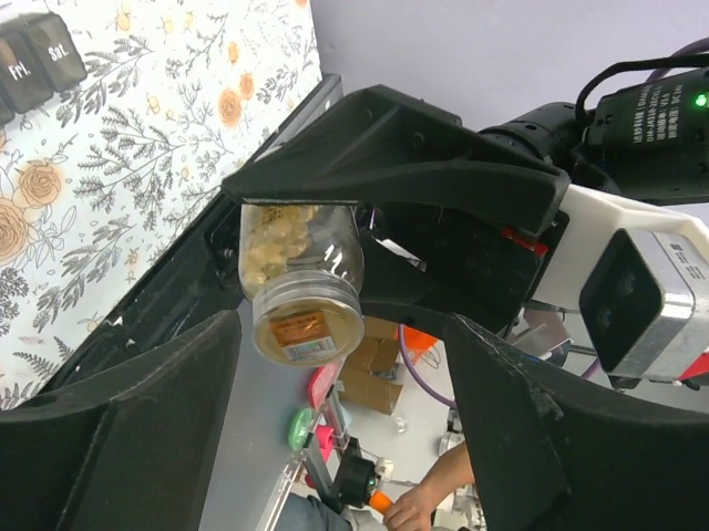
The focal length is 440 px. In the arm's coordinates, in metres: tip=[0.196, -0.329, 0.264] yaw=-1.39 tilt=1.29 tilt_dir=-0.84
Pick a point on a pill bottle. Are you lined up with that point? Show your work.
Pill bottle: pixel (301, 260)
Spot straight below the gripper: (341, 321)
Error right in the image ≈ 0.006 m, after correcting for the viewing angle (in raw pixels, the point is left of the landing spot)
Error up in the image ≈ 0.018 m
Image right, in the arm's axes = (cos(yaw), sin(yaw)) = (cos(-1.39), sin(-1.39)) = (0.180, -0.984)
Image up, in the arm's axes = (-sin(yaw), cos(yaw)) = (0.984, 0.180)
Move = error right * image right + error up * image up = 0.006 * (0.180, -0.984) + 0.018 * (0.984, 0.180) = (0.019, -0.003) m
New position = tip + move = (0.196, -0.329) + (0.019, -0.003) = (0.215, -0.332) m
Distance to move = sqrt(0.019^2 + (-0.003)^2) = 0.019 m
Lined up (within 0.02 m)? 0.019 < 0.02, so yes
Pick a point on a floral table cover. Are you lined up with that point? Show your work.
Floral table cover: pixel (109, 168)
Spot straight below the gripper: (341, 321)
Error right in the image ≈ 0.134 m, after correcting for the viewing angle (in raw pixels, the point is left of the landing spot)
Error up in the image ≈ 0.026 m
Image right, in the arm's axes = (cos(yaw), sin(yaw)) = (cos(-1.39), sin(-1.39)) = (0.180, -0.984)
Image up, in the arm's axes = (-sin(yaw), cos(yaw)) = (0.984, 0.180)
Move = error right * image right + error up * image up = 0.134 * (0.180, -0.984) + 0.026 * (0.984, 0.180) = (0.050, -0.127) m
New position = tip + move = (0.196, -0.329) + (0.050, -0.127) = (0.246, -0.456) m
Distance to move = sqrt(0.050^2 + (-0.127)^2) = 0.136 m
Lined up (within 0.02 m)? 0.136 >= 0.02, so no
